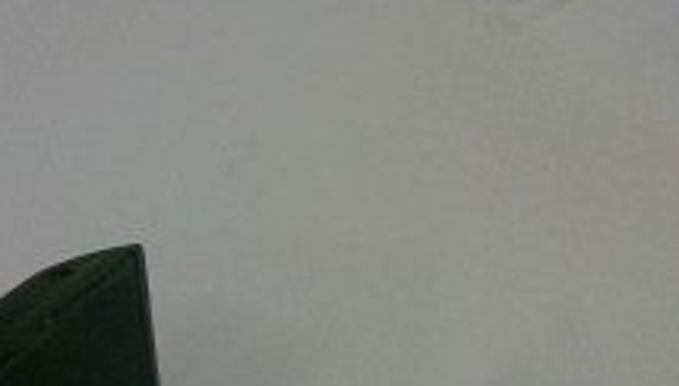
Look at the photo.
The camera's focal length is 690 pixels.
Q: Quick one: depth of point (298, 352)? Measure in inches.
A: Its depth is about 7.0 in.
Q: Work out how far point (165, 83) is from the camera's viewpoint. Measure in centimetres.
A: Maybe 24.4 cm.
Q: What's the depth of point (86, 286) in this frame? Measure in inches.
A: Roughly 3.1 in.
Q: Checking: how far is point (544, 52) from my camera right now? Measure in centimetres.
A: About 30.6 cm.
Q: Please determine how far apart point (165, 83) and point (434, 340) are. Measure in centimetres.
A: Straight line: 12.7 cm.
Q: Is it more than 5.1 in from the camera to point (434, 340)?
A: yes
